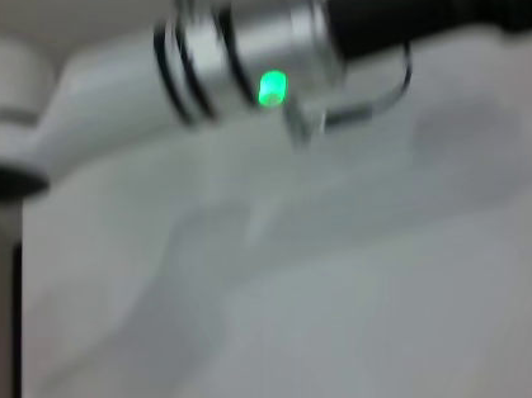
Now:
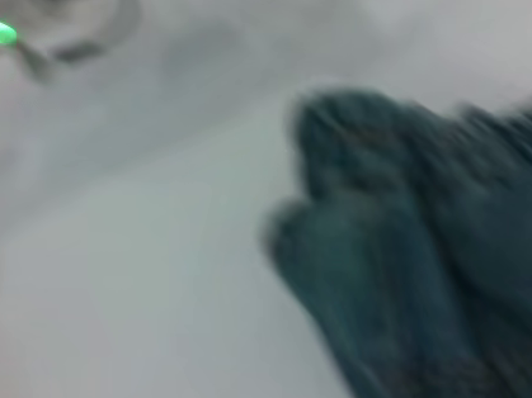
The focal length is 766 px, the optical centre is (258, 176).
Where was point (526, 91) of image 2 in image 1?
out of view
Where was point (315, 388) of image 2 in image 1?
out of view
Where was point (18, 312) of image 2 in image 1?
[252, 394]
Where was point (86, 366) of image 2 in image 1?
out of view
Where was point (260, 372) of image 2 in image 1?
out of view
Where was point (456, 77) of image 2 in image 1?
out of view
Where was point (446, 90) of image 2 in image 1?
out of view
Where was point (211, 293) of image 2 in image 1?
out of view
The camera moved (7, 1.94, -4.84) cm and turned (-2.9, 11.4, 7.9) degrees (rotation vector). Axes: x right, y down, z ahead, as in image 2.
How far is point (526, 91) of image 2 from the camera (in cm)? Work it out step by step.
In image 1: out of view, so can't triangulate
Estimated depth ≈ 39.3 cm
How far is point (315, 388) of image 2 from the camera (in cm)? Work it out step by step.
In image 1: out of view, so can't triangulate
Estimated depth ≈ 33.8 cm
